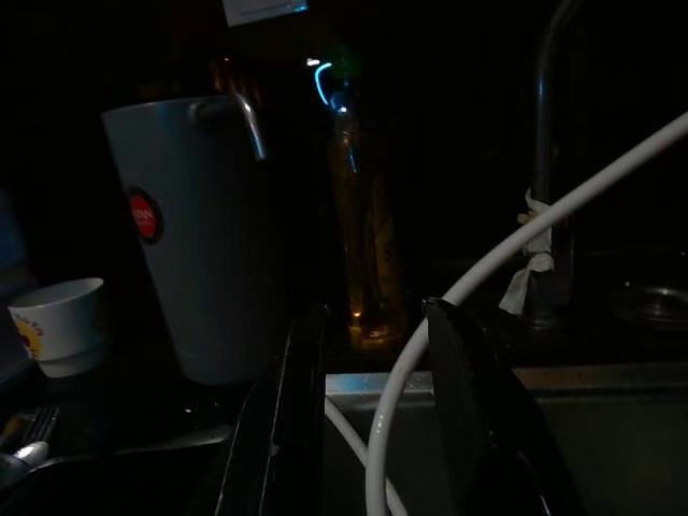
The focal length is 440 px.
Looking through the camera, pixel x=383, y=358 is about 39 cm away.
The distance between the lens and pixel x=436, y=396 is 10 cm.
Between pixel x=371, y=126 and the white hose at pixel x=515, y=241, the object deeper in the scene is pixel x=371, y=126.
The picture puts pixel x=209, y=215 at a depth of 33 cm.
The 3D distance between the white hose at pixel x=515, y=241 and pixel x=209, y=215 comes to 23 cm.
In the comparison between pixel x=201, y=415 and pixel x=71, y=341, the closer to the camera is pixel x=201, y=415.
Measured point to point, pixel x=201, y=415 and pixel x=71, y=341 are 17 cm apart.
Pixel x=359, y=173 sits 36 cm from the camera.
